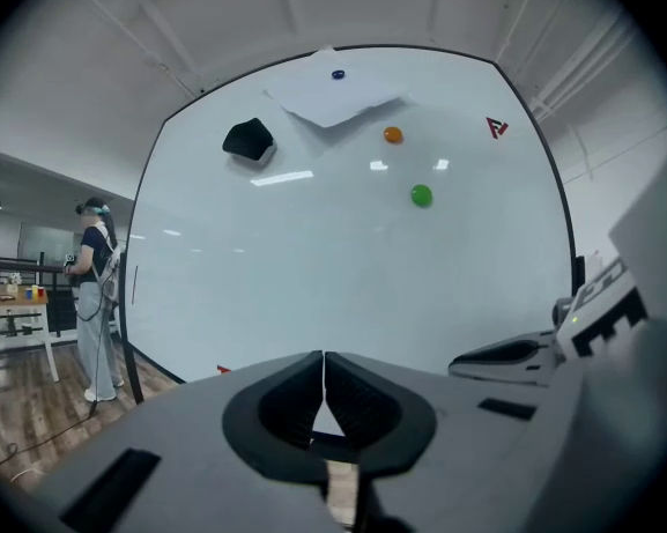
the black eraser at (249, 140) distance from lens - 0.259 m
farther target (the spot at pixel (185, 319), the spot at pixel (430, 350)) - the spot at pixel (185, 319)
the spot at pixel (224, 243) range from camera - 0.294 m
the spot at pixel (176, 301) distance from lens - 0.312 m
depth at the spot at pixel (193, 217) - 0.316 m
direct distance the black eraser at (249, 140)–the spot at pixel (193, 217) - 0.210 m
